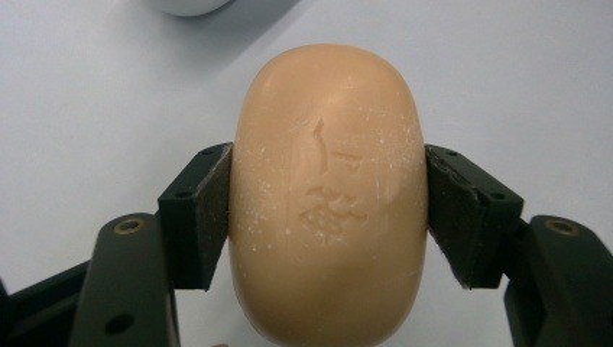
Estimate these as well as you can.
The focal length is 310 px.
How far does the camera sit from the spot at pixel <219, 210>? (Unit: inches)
3.5 in
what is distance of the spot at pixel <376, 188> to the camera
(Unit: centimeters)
8.4 cm
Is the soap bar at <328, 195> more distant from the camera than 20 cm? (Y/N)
N
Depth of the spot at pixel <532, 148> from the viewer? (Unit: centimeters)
18.6 cm
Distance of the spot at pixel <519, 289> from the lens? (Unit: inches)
2.7 in
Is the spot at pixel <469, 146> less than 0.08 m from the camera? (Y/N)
N
